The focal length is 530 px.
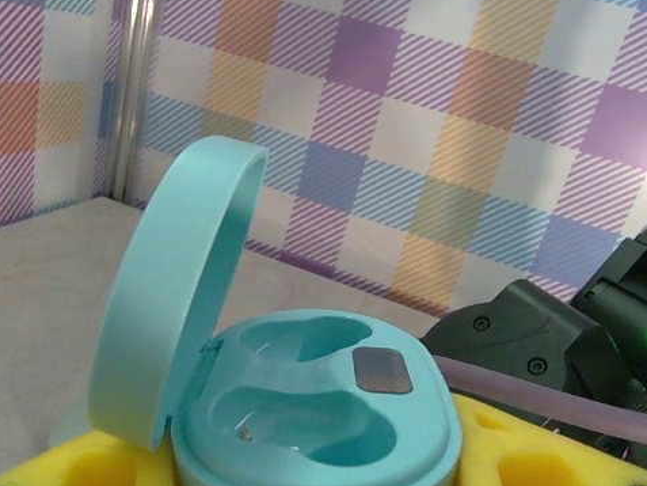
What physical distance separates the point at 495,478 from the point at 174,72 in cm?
83.3

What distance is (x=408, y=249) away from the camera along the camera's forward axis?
78.4cm

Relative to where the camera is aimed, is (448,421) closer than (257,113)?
Yes

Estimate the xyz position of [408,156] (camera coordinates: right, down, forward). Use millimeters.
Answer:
(120, -121, 749)

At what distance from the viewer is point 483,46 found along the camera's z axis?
686 millimetres

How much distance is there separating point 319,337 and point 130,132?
0.810m

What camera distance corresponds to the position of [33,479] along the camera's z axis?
0.062 metres

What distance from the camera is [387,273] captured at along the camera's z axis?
80.2 cm

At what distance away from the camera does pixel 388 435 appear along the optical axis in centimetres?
6.9

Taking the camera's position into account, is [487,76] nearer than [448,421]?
No

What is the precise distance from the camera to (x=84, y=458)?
0.219 ft

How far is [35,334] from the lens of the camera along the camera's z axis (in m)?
0.463

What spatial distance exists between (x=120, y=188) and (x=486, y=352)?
775 millimetres

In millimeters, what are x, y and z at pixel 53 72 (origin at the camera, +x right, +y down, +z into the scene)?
(-349, -220, 674)

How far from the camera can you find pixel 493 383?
0.529ft

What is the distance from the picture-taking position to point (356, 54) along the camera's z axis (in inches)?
28.73

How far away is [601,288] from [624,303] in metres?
0.013

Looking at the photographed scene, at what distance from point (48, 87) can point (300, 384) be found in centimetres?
72.8

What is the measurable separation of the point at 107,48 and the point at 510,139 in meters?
0.585

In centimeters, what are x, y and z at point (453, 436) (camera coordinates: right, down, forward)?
(1.7, 2.5, 6.8)

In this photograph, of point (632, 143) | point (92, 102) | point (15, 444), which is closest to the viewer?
point (15, 444)

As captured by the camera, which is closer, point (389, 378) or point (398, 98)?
point (389, 378)

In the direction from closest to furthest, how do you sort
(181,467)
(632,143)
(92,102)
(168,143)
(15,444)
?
(181,467)
(15,444)
(632,143)
(92,102)
(168,143)
